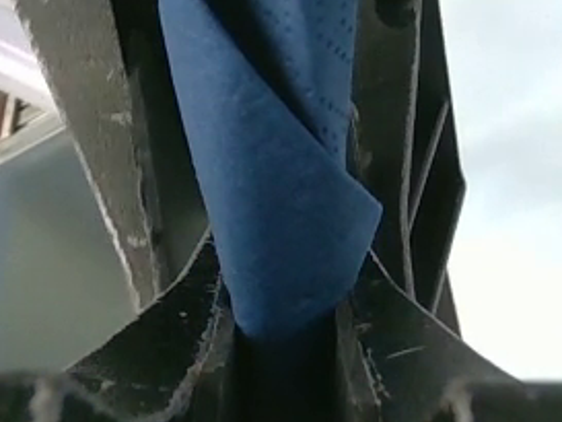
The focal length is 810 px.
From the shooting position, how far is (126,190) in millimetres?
152

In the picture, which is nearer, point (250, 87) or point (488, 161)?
point (250, 87)

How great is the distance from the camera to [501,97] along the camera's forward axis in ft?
1.935

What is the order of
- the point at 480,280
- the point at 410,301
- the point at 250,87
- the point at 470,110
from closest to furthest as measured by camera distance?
the point at 250,87 → the point at 410,301 → the point at 480,280 → the point at 470,110

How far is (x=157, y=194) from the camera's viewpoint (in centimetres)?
15.1

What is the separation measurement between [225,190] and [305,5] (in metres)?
0.023

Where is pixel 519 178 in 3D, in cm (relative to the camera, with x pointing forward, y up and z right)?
(55.2, 2.3, 16.5)

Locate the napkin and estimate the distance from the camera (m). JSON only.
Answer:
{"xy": [270, 54], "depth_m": 0.083}

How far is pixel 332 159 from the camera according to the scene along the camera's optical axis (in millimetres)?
88

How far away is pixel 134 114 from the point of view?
0.493 feet

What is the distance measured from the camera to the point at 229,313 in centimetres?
10.0

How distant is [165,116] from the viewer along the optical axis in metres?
0.152

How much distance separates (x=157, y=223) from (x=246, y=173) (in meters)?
0.067

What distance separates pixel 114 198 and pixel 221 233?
0.063 meters

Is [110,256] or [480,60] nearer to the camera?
[480,60]

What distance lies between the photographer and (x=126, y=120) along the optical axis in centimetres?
15.0

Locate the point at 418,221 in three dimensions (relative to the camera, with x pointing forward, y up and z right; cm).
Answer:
(17.2, -0.2, 2.9)

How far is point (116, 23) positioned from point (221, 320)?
0.241 feet
